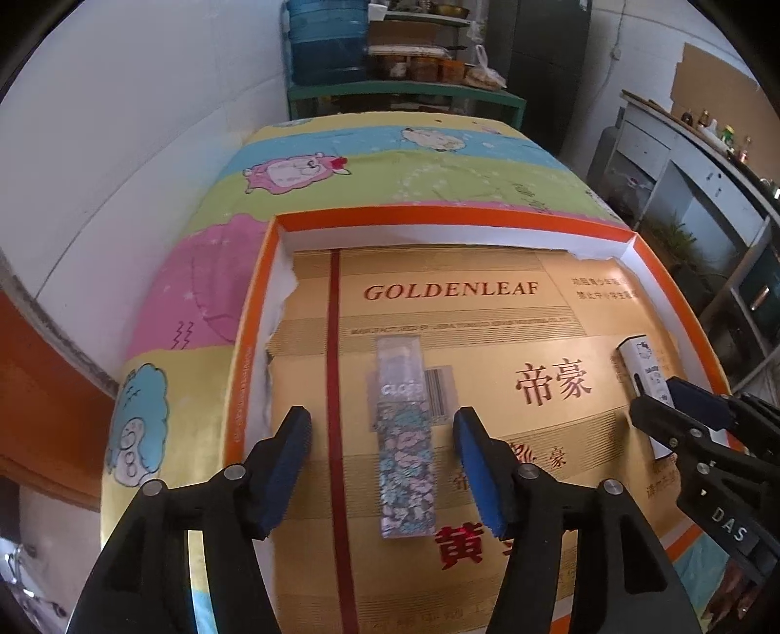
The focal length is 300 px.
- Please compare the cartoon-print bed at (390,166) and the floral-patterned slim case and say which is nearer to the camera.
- The floral-patterned slim case
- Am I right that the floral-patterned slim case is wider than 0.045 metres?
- No
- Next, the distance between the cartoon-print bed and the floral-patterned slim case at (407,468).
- 0.292 metres
